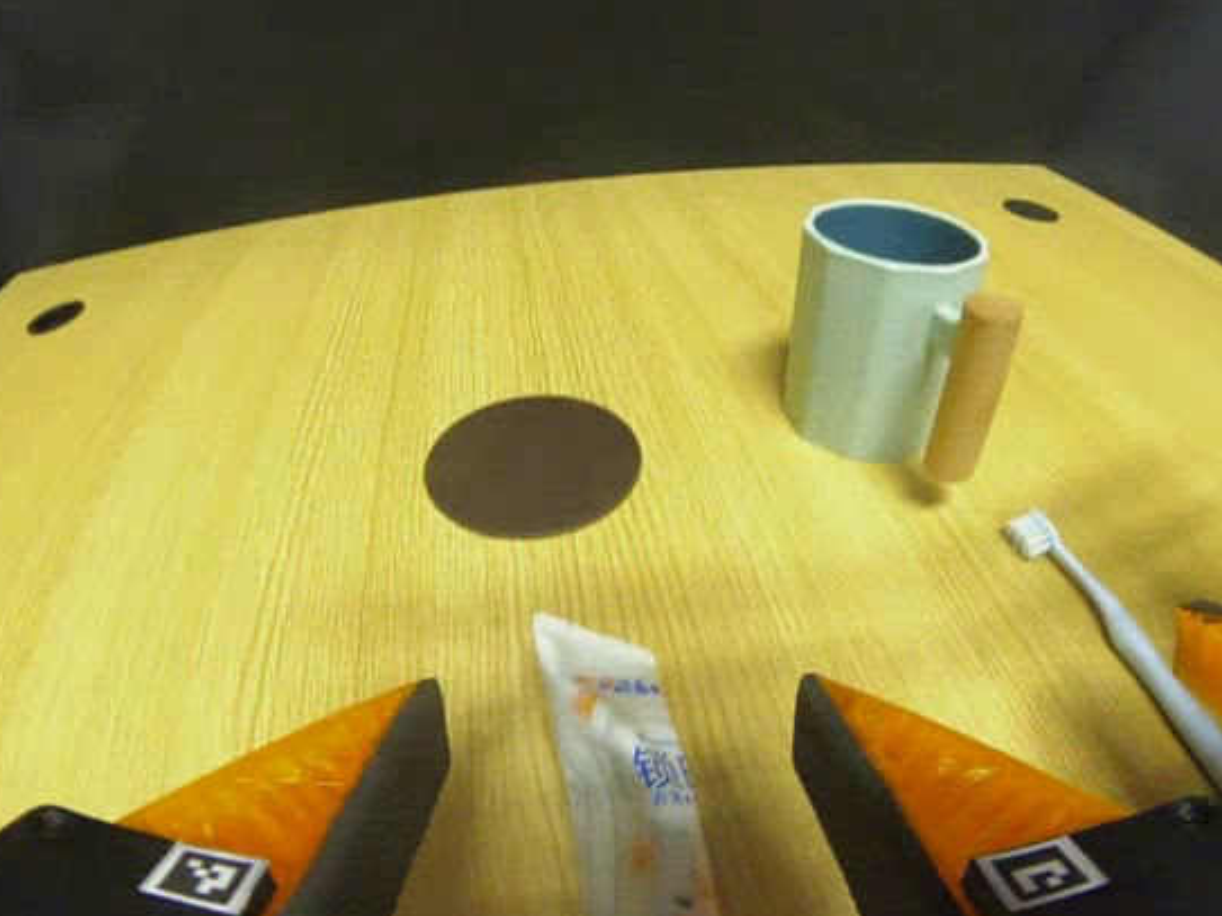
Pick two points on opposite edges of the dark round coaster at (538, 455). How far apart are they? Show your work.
Real size ≈ 9.0 cm
Opposite edges: (426, 467), (640, 467)
Size in the image = 640 − 426 = 214 px
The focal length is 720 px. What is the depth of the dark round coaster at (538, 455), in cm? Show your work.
Depth = focal length × real size / size in the image = 720 × 9.0 / 214 = 30.3 cm
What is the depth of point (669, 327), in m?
0.382
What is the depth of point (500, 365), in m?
0.359
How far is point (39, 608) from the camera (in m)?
0.219
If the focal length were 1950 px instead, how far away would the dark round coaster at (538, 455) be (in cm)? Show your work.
Depth = focal length × real size / size in the image = 1950 × 9.0 / 214 = 82.0 cm
